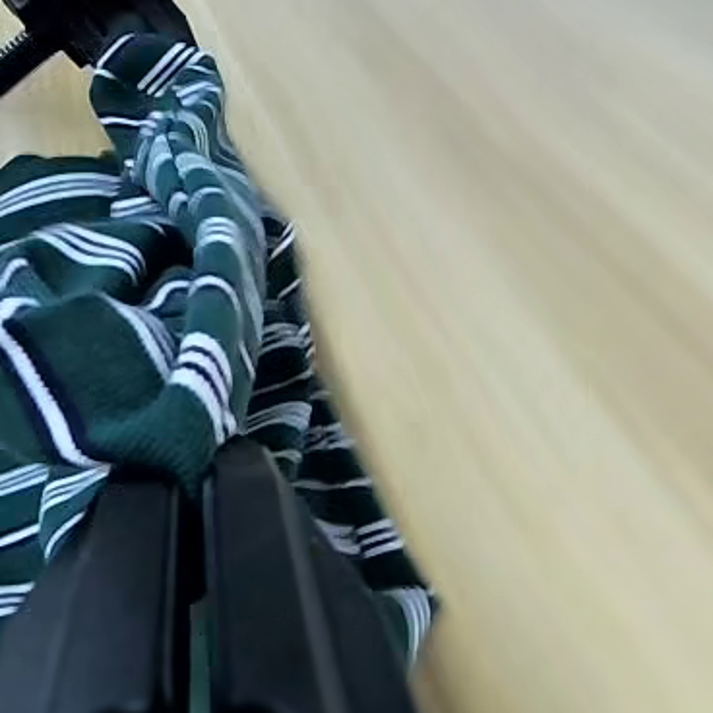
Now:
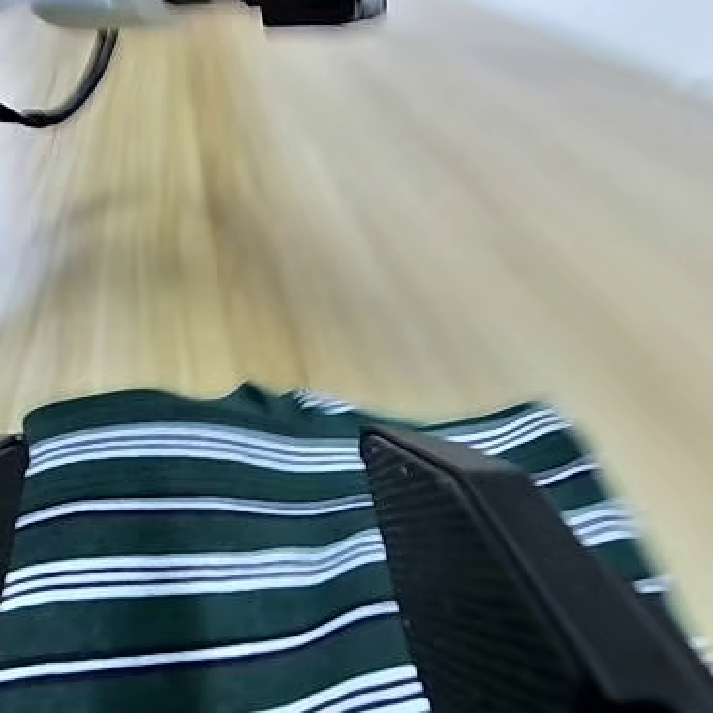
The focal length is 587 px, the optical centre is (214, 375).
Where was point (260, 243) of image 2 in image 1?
hidden
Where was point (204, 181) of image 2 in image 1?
hidden
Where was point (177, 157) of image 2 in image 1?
hidden
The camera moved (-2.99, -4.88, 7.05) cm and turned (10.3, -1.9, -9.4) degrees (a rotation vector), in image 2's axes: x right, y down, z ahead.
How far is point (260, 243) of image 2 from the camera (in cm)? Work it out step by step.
Match in image 1: hidden, so can't triangulate
Depth by eye: about 29.7 cm
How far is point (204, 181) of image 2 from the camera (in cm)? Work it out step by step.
Match in image 1: hidden, so can't triangulate
Depth by eye: about 34.3 cm
